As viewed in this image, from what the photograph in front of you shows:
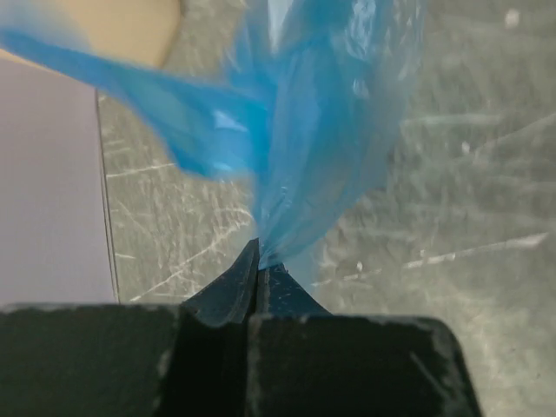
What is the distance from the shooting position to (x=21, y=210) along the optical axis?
55.1 cm

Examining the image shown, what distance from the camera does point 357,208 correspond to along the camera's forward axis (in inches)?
13.51

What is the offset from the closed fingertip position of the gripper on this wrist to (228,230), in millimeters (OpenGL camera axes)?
(-58, -9, -298)

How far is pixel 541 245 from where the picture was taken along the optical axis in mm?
255

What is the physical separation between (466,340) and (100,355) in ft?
1.047

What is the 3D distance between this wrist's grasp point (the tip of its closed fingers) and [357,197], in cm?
21.6

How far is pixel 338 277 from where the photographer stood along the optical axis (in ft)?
1.156

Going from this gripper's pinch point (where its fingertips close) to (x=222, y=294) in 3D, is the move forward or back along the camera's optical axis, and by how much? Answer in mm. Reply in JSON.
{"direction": "back", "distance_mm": 61}

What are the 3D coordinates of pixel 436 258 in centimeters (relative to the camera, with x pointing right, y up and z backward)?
(14.0, -4.2, -29.8)

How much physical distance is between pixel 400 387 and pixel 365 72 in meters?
0.365

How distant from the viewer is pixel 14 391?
0.030 metres

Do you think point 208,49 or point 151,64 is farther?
point 151,64

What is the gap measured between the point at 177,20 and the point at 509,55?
1.493 ft

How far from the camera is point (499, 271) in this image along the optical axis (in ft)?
0.885

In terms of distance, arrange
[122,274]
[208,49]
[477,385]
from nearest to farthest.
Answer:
[477,385]
[208,49]
[122,274]

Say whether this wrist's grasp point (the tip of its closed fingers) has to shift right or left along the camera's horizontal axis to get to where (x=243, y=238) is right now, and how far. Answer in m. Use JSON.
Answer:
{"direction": "left", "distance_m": 0.036}

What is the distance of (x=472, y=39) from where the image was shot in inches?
11.32

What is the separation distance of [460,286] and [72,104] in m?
0.737

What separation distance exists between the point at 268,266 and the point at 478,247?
23.7 centimetres

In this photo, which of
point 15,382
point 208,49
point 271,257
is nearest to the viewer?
point 15,382

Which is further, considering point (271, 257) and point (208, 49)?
point (208, 49)

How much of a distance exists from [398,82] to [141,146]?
0.429 m

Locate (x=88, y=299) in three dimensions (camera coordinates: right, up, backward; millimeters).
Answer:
(-335, -157, -599)

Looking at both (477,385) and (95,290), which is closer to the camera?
(477,385)

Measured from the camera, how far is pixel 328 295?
14.08 inches

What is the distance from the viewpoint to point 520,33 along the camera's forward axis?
26.8 cm

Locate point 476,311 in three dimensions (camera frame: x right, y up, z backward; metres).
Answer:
(0.165, -0.083, -0.278)
